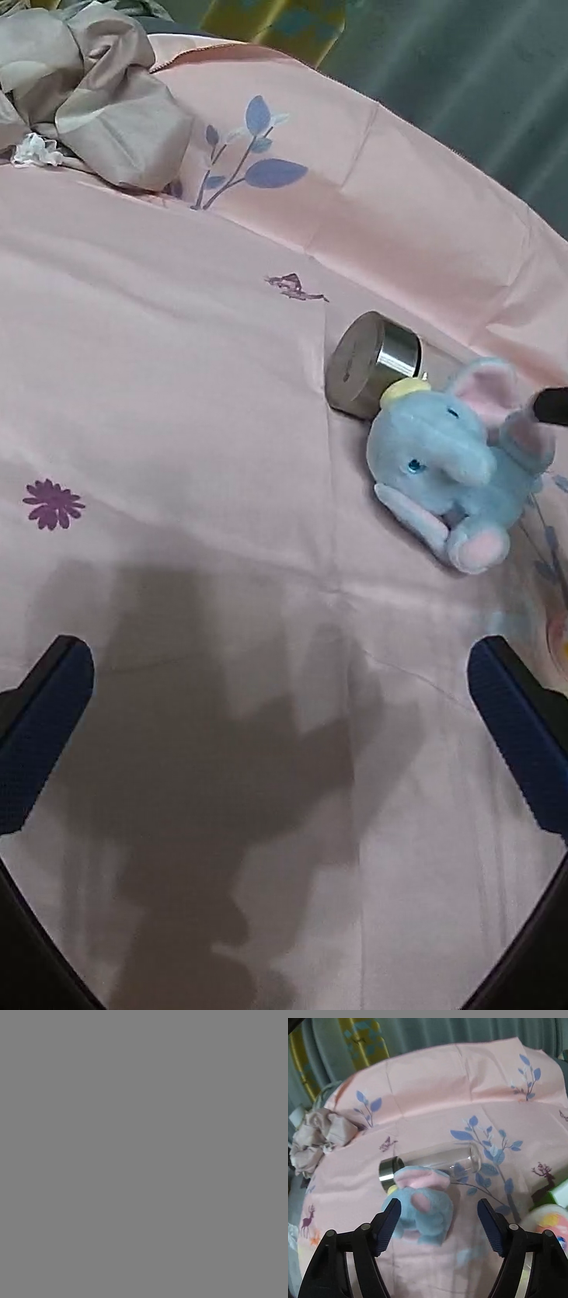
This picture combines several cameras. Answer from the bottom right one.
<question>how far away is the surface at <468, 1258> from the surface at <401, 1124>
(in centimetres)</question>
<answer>Estimated: 37.0 centimetres.</answer>
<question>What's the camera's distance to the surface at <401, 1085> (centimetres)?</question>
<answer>Depth: 37.3 centimetres.</answer>
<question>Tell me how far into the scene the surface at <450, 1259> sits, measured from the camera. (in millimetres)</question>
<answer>Roughly 147 millimetres from the viewpoint.</answer>
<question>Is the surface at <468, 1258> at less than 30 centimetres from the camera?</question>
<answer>Yes.</answer>
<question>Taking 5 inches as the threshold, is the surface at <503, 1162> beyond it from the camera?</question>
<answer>Yes.</answer>
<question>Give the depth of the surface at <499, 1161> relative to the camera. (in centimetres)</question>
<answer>I'd say 22.7 centimetres.</answer>
